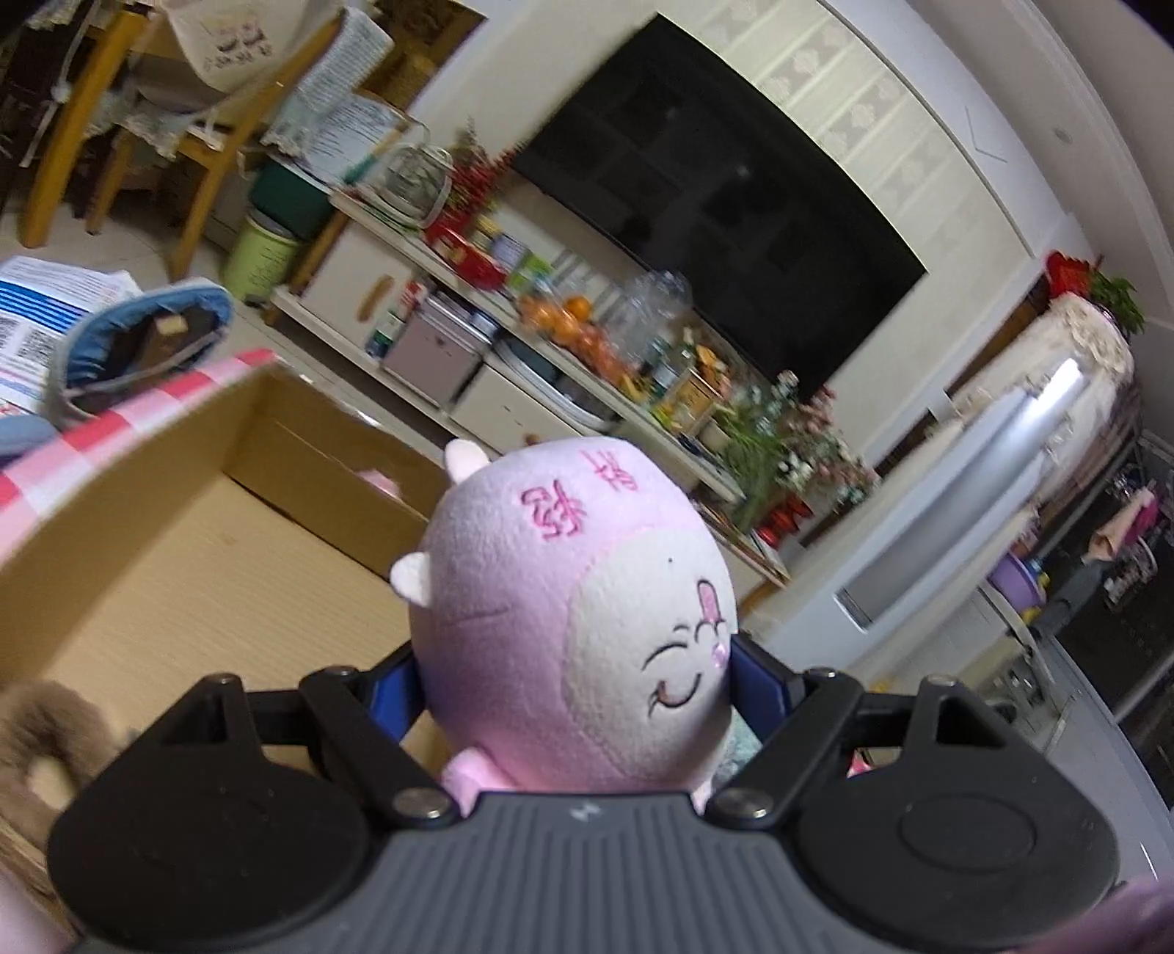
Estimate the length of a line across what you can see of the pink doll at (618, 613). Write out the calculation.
True size: about 7.2 cm
Opposite edges: (410, 630), (735, 604)
Apparent size = sqrt((735 - 410)^2 + (630 - 604)^2) = 326 px
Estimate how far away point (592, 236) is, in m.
1.409
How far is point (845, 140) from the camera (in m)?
1.255
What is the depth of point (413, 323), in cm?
121.4
